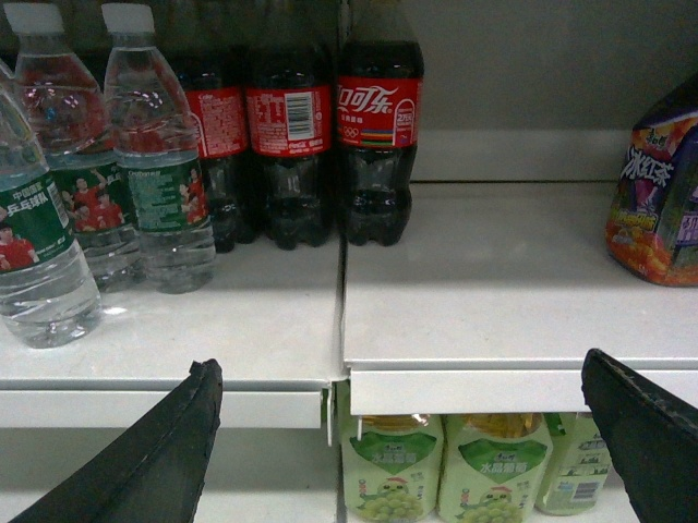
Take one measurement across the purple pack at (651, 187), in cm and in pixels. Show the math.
Physical size ≈ 14.7 cm
Opposite edges: (651, 109), (651, 282)
Size in the image = 282 - 109 = 173 px
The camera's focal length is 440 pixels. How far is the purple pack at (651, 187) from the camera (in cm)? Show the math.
Depth = focal length × physical size / size in the image = 440 × 14.7 / 173 = 37.4 cm
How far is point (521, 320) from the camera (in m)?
0.339
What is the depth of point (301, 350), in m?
0.320
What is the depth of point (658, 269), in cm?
37.0
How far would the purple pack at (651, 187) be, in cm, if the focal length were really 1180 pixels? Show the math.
Depth = focal length × physical size / size in the image = 1180 × 14.7 / 173 = 100.3 cm
